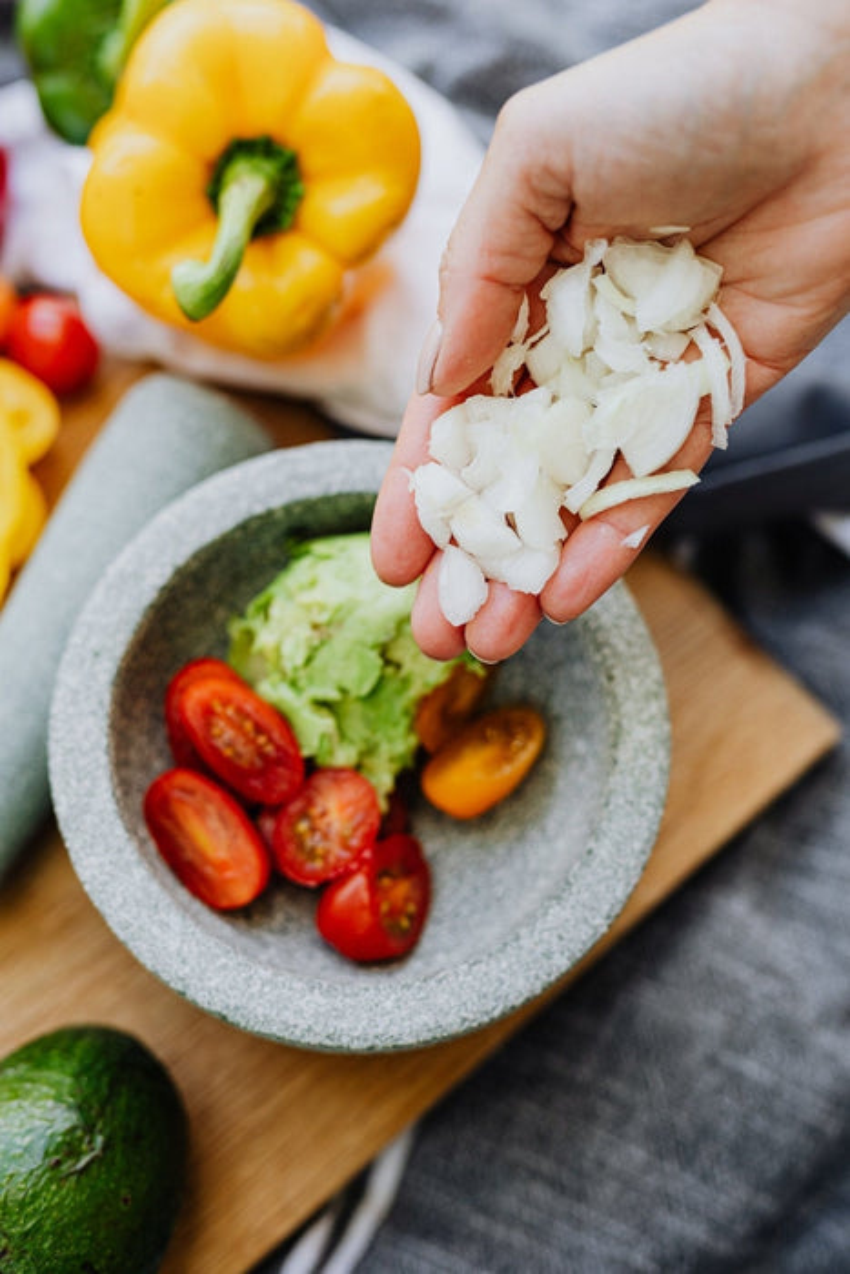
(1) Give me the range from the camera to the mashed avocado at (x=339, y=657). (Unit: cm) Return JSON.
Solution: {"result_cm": 44.2}
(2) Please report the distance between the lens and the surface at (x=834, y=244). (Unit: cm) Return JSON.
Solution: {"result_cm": 42.5}
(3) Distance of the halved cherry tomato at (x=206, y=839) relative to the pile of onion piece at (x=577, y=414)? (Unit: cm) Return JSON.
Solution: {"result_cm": 13.6}
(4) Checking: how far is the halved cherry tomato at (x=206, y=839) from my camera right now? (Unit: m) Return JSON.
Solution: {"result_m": 0.441}
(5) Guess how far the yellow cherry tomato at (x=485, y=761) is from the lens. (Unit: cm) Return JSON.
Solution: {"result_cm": 44.8}
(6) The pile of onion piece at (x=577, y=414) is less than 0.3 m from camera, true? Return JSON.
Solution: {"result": false}
